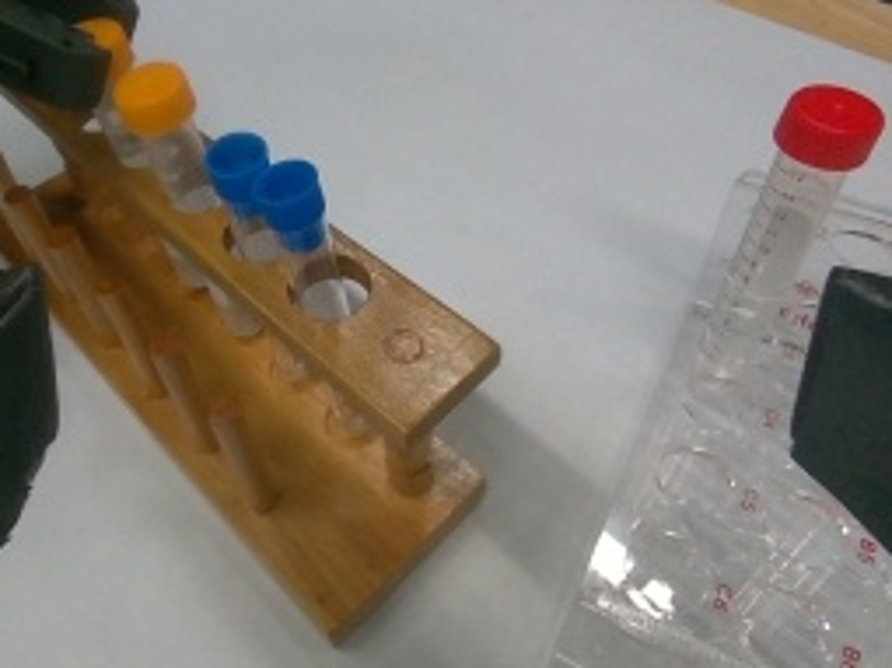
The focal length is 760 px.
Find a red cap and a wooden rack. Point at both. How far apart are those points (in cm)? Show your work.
Red cap: at (827, 131), depth: about 17.4 cm
Wooden rack: at (313, 452), depth: about 25.1 cm
Difference across the image: about 15.4 cm
Depth difference = 25.1 - 17.4 = 7.7 cm
Straight-line distance = sqrt(difference across the image^2 + depth difference^2) = sqrt(15.4^2 + 7.7^2) = 17.2 cm
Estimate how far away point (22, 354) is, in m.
0.079
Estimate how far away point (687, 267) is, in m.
0.312
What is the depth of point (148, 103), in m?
0.205
